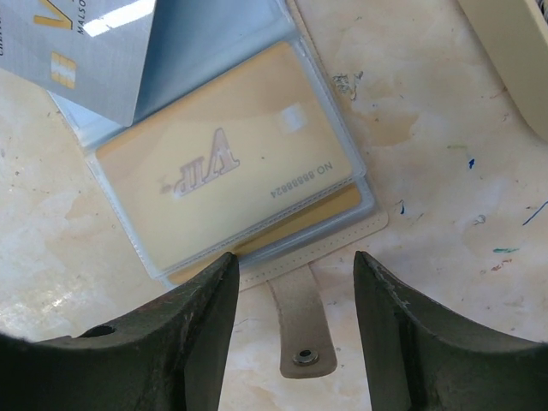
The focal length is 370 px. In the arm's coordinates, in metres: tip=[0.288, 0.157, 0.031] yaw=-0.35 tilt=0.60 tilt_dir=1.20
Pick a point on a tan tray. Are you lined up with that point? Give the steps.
Tan tray: pixel (509, 21)
Where the gripper would land if lowered vertically: (296, 245)
Offset right in the picture ≈ 0.067 m
Offset up in the picture ≈ 0.086 m
Picture right, in the arm's axes = (cos(yaw), sin(yaw)) = (cos(-0.35), sin(-0.35)) = (0.939, -0.343)
Picture up, in the arm's axes = (-sin(yaw), cos(yaw)) = (0.343, 0.939)
Move = offset right · picture right + offset up · picture up = 0.067 · (0.939, -0.343) + 0.086 · (0.343, 0.939) = (0.092, 0.058) m
Goal = tip + move = (0.288, 0.157) + (0.092, 0.058) = (0.380, 0.215) m
Length of the move = √(0.092² + 0.058²) = 0.109 m
Lined up (within 0.02 m)? 0.109 ≥ 0.02, so no
